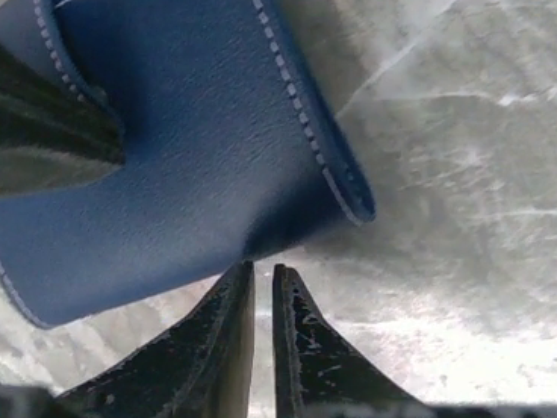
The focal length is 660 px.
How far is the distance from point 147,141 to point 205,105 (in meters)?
0.017

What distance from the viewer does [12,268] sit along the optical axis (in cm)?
17.3

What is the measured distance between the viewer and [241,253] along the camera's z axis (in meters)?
0.150

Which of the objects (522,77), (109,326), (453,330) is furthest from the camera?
(109,326)

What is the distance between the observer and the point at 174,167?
0.484 ft

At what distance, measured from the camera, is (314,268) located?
16.1 cm

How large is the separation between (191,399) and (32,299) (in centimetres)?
11.4

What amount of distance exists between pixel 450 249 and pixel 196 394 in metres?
0.085

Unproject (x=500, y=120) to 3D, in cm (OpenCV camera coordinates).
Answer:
(4.6, -1.8, 13.3)

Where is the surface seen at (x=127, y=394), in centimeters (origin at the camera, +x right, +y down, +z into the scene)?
(-1.8, 2.2, 7.7)

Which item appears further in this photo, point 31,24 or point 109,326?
point 109,326

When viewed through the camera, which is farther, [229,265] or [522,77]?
[229,265]

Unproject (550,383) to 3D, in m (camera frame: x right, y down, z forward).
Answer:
(0.062, 0.040, 0.148)

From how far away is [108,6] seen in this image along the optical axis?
141 mm

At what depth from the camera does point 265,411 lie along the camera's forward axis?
0.183 metres

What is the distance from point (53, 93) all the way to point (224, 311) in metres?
0.056

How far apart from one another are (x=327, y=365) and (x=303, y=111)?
0.061 meters

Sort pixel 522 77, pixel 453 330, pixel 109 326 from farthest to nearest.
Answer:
pixel 109 326, pixel 453 330, pixel 522 77

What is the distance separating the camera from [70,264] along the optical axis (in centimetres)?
16.7

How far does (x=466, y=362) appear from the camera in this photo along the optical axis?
0.154 m

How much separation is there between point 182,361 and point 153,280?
7.4 centimetres

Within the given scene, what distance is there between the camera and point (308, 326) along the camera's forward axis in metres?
0.104
